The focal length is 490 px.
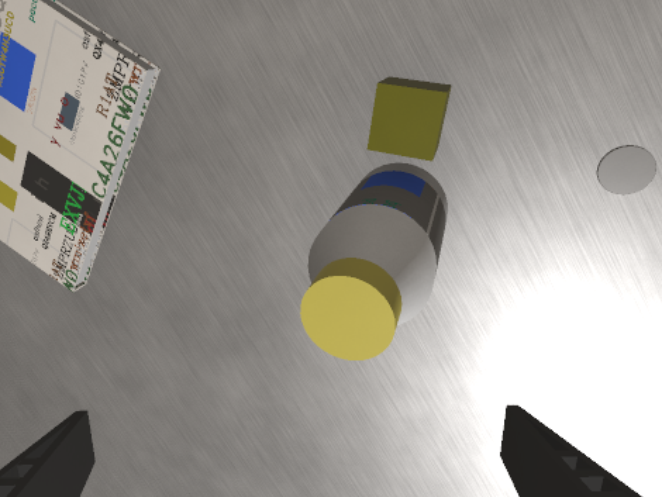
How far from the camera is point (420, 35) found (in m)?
0.21

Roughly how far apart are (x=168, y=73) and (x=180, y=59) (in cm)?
1.1

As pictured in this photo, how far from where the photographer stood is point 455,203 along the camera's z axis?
0.768 feet

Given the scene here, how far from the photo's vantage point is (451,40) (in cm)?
20.6

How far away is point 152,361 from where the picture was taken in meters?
0.34

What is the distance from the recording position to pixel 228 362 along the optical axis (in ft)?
1.04

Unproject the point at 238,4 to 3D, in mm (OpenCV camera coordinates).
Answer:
(-44, -115, 224)

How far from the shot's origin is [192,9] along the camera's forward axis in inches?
9.07

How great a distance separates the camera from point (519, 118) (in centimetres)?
21.2

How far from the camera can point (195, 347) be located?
0.32 metres

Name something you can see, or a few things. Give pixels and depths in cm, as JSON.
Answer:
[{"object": "book", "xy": [27, 40], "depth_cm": 24.8}, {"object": "coin", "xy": [626, 169], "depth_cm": 20.7}, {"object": "block", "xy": [409, 117], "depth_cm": 19.7}, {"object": "bottle", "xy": [375, 262], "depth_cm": 15.7}]

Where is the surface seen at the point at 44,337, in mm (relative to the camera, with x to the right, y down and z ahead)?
(-220, 68, 362)
